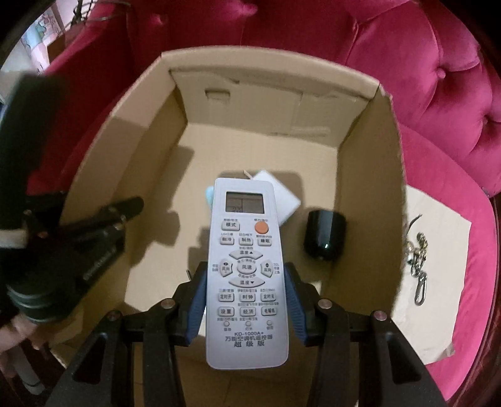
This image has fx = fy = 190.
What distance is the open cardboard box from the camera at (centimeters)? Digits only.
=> 10.0
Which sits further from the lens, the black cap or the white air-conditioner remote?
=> black cap
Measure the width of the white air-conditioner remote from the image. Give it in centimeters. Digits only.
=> 4.4
